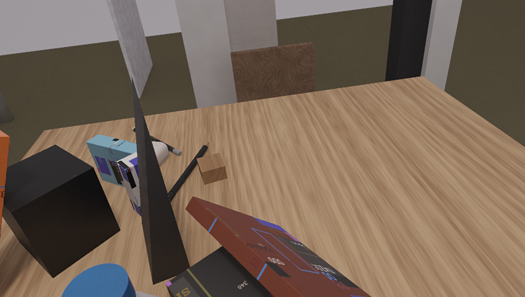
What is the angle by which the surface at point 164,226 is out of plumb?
~0 degrees
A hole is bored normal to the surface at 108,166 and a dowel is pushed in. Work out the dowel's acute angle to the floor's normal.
~90 degrees
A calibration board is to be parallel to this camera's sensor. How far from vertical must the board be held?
~33 degrees
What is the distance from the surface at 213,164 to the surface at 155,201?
~7 in
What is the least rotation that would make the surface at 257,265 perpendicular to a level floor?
~48 degrees
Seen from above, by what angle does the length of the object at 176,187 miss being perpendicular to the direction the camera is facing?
~75 degrees
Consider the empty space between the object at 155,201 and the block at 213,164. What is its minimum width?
~2 in
